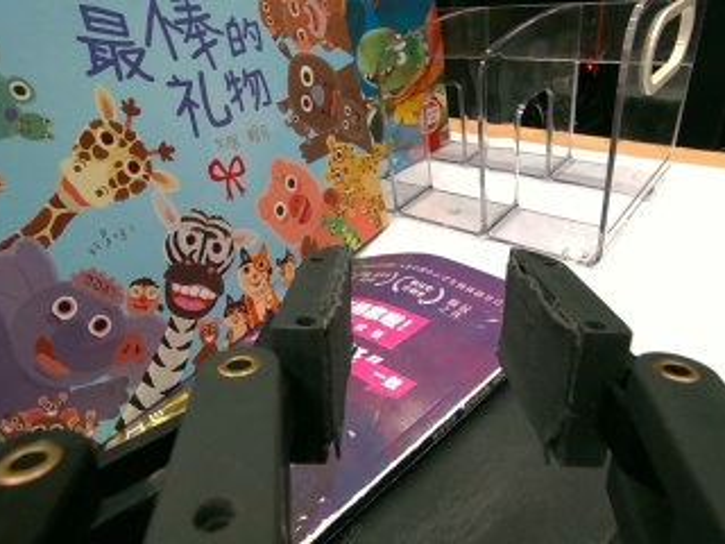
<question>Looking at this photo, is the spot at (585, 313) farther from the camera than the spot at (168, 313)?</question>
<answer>No.</answer>
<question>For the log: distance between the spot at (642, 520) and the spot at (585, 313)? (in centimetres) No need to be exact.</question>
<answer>Approximately 3 centimetres.</answer>
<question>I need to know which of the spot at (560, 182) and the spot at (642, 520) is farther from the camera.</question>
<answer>The spot at (560, 182).</answer>
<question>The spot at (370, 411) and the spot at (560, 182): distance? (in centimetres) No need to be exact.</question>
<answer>Approximately 29 centimetres.</answer>
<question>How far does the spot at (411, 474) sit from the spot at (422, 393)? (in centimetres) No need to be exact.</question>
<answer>Approximately 3 centimetres.</answer>
